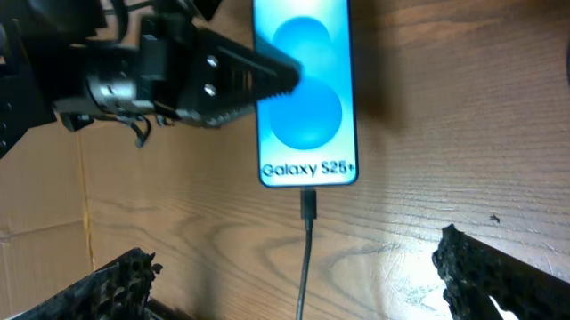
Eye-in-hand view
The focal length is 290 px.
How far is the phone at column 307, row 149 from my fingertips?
12.7 centimetres
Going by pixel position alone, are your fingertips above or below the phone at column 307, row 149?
below
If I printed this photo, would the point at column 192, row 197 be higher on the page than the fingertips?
yes
